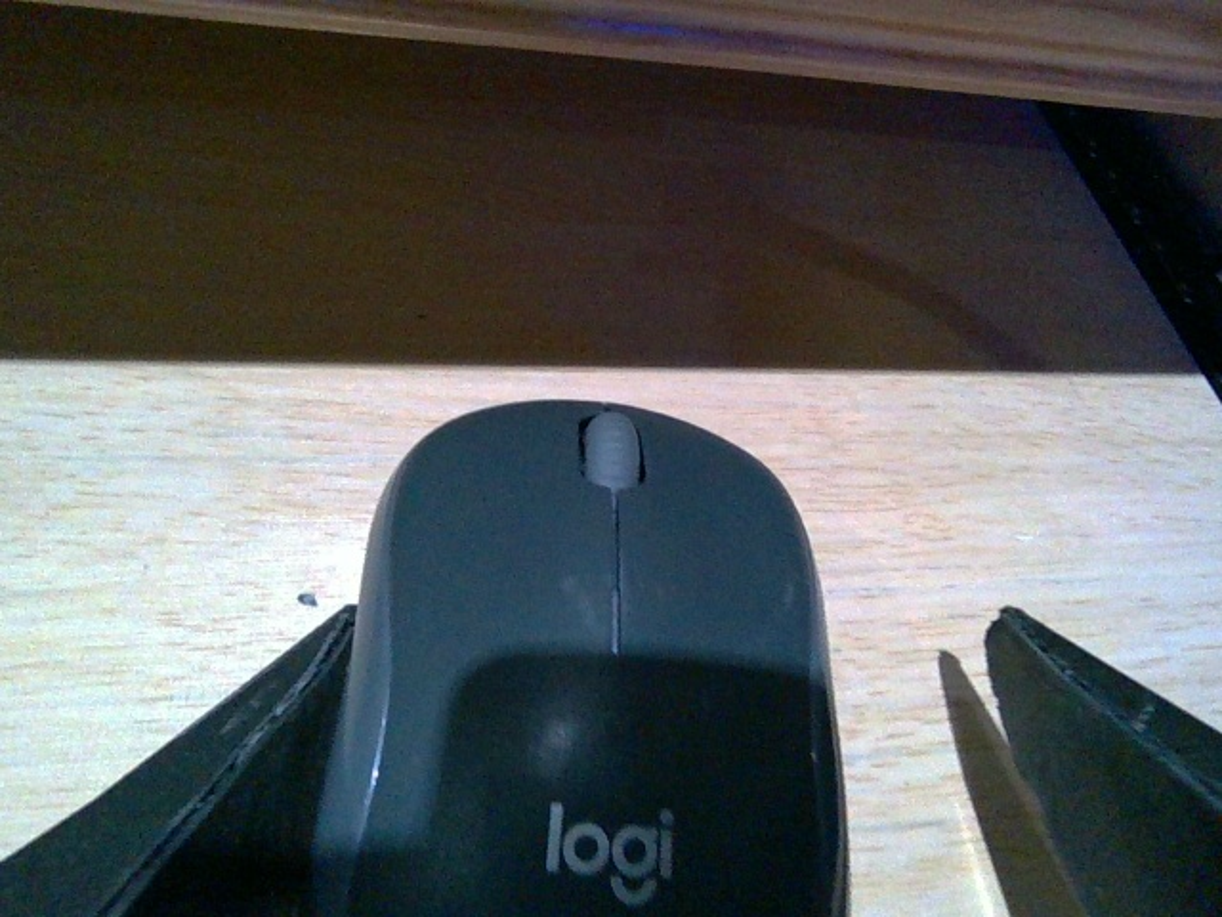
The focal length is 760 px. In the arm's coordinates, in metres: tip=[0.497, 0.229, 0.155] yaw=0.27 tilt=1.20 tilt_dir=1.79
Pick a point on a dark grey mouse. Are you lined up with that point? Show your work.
Dark grey mouse: pixel (590, 652)
Spot straight below the gripper: (671, 638)
Error right in the image ~ -0.012 m
Error up in the image ~ -0.010 m
Image right, in the arm's axes = (cos(yaw), sin(yaw)) = (cos(0.27), sin(0.27)) = (0.964, 0.267)
Image up, in the arm's axes = (-sin(yaw), cos(yaw)) = (-0.267, 0.964)
Move = error right * image right + error up * image up = -0.012 * (0.964, 0.267) + (-0.010) * (-0.267, 0.964) = (-0.009, -0.013) m
Target = tip + move = (0.497, 0.229) + (-0.009, -0.013) = (0.488, 0.216) m
Distance to move = sqrt((-0.009)**2 + (-0.013)**2) = 0.016 m
Lined up (within 0.02 m)? 0.016 < 0.02, so yes
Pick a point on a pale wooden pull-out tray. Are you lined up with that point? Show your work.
Pale wooden pull-out tray: pixel (170, 478)
Spot straight below the gripper: (671, 638)
Error right in the image ~ -0.074 m
Error up in the image ~ 0.024 m
Image right, in the arm's axes = (cos(yaw), sin(yaw)) = (cos(0.27), sin(0.27)) = (0.964, 0.267)
Image up, in the arm's axes = (-sin(yaw), cos(yaw)) = (-0.267, 0.964)
Move = error right * image right + error up * image up = -0.074 * (0.964, 0.267) + 0.024 * (-0.267, 0.964) = (-0.078, 0.003) m
Target = tip + move = (0.497, 0.229) + (-0.078, 0.003) = (0.419, 0.232) m
Distance to move = sqrt((-0.078)**2 + 0.003**2) = 0.078 m
Lined up (within 0.02 m)? 0.078 >= 0.02, so no
